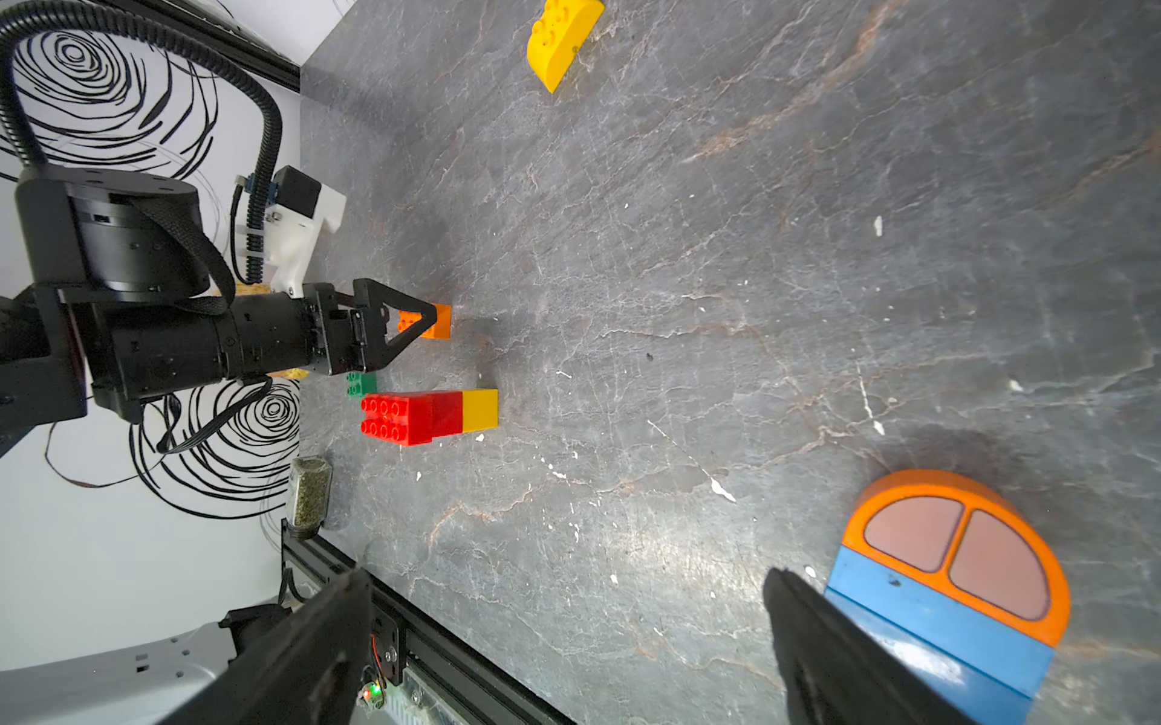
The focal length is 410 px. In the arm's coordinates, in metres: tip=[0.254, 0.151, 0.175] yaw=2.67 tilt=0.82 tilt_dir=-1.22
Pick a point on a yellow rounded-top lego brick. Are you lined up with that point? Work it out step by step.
Yellow rounded-top lego brick: pixel (562, 28)
Going straight down, the gripper lands at: (758, 475)
Error right in the picture ≈ -0.118 m
Error up in the picture ≈ 0.284 m
Picture right, in the arm's axes = (cos(yaw), sin(yaw)) = (cos(2.67), sin(2.67)) = (-0.891, 0.454)
Picture up, in the arm's axes = (-sin(yaw), cos(yaw)) = (-0.454, -0.891)
Move = error right × picture right + error up × picture up = -0.118 × (-0.891, 0.454) + 0.284 × (-0.454, -0.891) = (-0.024, -0.307) m
Target = tip + move = (0.254, 0.151) + (-0.024, -0.307) = (0.230, -0.156) m
Length of the move = √((-0.024)² + (-0.307)²) = 0.308 m
Lined up (within 0.02 m)? 0.308 ≥ 0.02, so no
